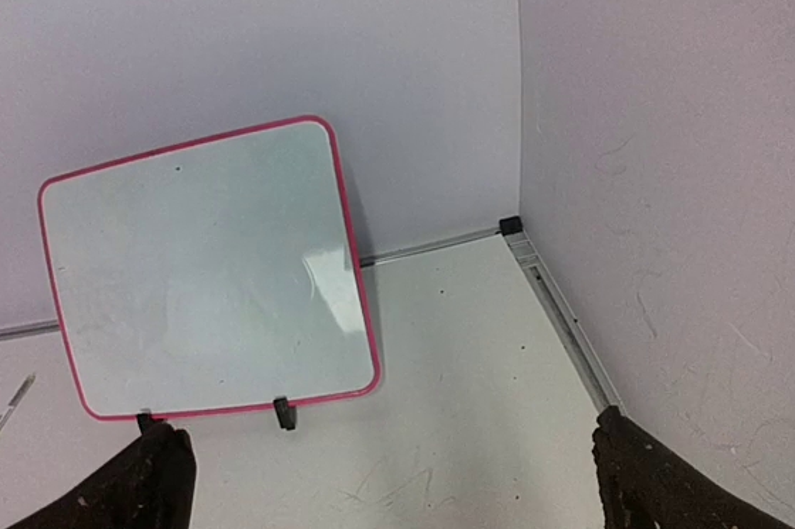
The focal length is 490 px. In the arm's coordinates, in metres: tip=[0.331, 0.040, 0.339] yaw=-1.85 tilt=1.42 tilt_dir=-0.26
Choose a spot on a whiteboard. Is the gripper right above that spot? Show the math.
Whiteboard: at (207, 287)
Spot straight below the gripper: below the image
Gap right in the image ≈ -0.212 m
Gap up in the image ≈ 0.282 m
Image right, in the arm's axes = (cos(yaw), sin(yaw)) = (cos(-1.85), sin(-1.85)) = (-0.276, -0.961)
Image up, in the arm's axes = (-sin(yaw), cos(yaw)) = (0.961, -0.276)
Move = gap right · image right + gap up · image up = -0.212 · (-0.276, -0.961) + 0.282 · (0.961, -0.276) = (0.330, 0.126) m
New position = tip + move = (0.331, 0.040) + (0.330, 0.126) = (0.661, 0.166) m
Length of the move = √(0.330² + 0.126²) = 0.353 m
Lined up (within 0.02 m)? 0.353 ≥ 0.02, so no
